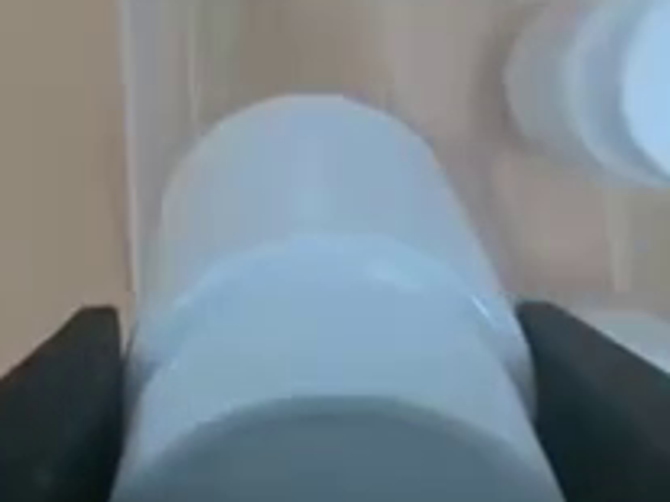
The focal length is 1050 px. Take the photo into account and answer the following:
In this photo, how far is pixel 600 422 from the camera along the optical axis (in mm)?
83

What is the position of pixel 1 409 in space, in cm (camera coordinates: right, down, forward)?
(-2.6, 1.2, 7.8)

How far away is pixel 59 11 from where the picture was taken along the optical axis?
23.4cm

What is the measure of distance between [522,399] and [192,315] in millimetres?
28

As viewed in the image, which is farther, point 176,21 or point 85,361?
point 176,21

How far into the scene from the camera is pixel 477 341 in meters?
0.087

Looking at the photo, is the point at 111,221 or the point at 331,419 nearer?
the point at 331,419

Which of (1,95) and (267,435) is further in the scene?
(1,95)

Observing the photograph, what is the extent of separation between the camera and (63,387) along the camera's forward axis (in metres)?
0.083

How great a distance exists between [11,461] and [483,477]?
0.106 ft

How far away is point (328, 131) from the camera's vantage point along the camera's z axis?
0.123 meters

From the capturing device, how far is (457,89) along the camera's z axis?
0.790 ft

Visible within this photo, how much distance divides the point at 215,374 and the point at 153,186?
169 millimetres

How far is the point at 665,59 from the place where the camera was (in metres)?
0.172

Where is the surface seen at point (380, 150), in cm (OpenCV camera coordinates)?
(0.5, -1.1, 12.0)

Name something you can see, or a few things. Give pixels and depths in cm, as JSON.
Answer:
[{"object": "bottle", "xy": [325, 432], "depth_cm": 7.3}]

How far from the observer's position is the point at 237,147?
4.67 inches
